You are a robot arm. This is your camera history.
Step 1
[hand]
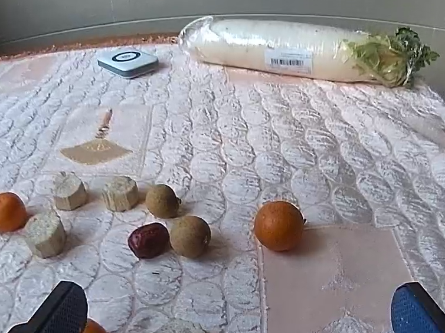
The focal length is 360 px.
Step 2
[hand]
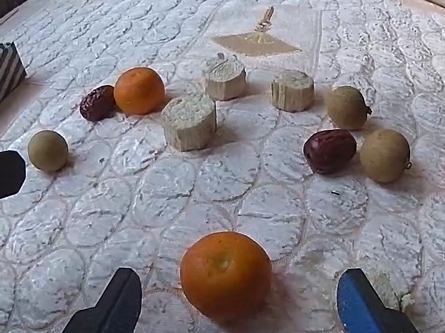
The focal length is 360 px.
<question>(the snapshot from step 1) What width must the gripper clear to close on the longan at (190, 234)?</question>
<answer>26 millimeters</answer>
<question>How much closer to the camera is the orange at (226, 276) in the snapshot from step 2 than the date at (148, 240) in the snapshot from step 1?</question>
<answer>109 millimeters</answer>
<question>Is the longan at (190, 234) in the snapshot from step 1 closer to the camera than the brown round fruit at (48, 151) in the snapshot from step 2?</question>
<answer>no</answer>
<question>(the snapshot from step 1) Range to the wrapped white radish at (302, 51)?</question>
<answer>424 millimeters</answer>
